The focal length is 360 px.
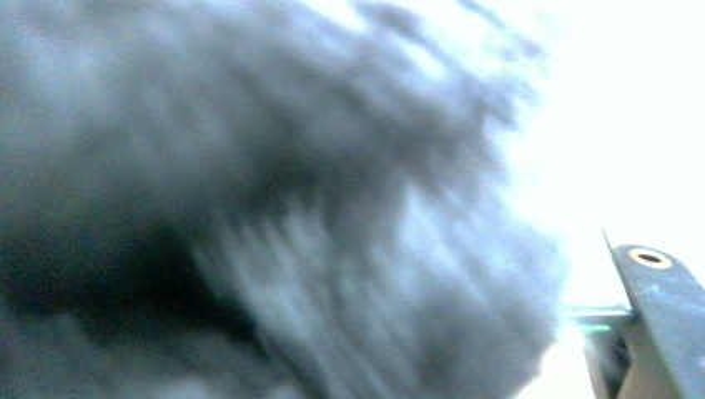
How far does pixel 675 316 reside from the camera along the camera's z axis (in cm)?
4.1

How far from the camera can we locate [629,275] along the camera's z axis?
48 mm

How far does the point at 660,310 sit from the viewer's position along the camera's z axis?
0.137ft

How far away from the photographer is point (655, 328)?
39 millimetres

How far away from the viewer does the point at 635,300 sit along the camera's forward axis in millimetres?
44

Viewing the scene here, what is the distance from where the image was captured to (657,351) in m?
0.037

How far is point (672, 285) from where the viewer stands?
46 mm

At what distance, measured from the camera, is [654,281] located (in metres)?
0.046

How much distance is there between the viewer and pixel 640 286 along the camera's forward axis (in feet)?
0.149
